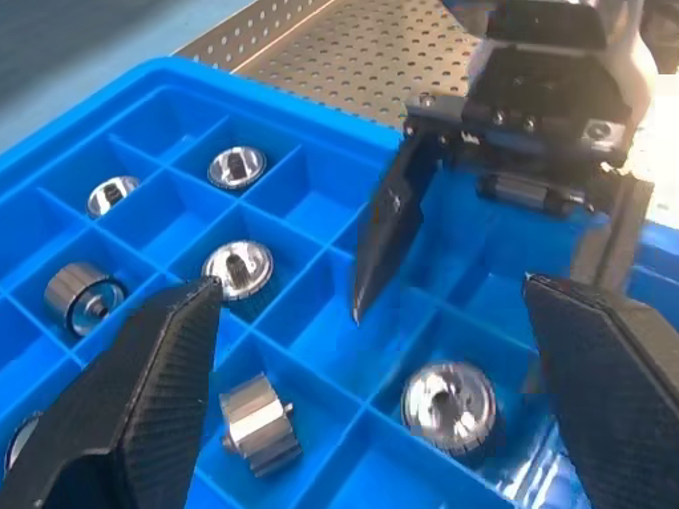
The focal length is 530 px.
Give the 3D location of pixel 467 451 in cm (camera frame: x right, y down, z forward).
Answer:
(4.4, 6.9, 18.4)

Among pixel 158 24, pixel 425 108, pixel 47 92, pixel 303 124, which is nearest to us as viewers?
pixel 425 108

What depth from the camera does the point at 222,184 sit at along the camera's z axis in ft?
0.925

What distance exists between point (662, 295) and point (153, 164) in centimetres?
24.7

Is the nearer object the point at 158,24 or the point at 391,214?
the point at 391,214

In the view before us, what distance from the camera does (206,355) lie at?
0.092 metres

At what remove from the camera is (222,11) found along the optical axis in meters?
0.487

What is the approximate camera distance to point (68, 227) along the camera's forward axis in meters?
0.277

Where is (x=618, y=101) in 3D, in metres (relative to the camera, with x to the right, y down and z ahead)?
(0.083, -0.046, 0.157)

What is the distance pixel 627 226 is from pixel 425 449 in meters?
0.095

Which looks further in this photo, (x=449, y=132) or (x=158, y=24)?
(x=158, y=24)

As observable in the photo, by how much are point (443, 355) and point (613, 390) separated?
150mm

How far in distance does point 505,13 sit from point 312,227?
0.165m

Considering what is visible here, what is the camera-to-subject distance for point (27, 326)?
0.239 meters

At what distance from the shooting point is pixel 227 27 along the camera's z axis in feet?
1.320

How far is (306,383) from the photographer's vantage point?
0.668 ft

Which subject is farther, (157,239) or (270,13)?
(270,13)

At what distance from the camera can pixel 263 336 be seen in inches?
8.09

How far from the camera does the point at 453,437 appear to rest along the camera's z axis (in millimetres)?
186

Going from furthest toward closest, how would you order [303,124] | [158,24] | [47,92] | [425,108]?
1. [158,24]
2. [47,92]
3. [303,124]
4. [425,108]

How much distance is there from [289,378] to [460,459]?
2.83 inches

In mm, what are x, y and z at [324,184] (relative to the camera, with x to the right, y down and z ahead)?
(-8, -38, 282)

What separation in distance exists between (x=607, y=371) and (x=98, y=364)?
0.233ft
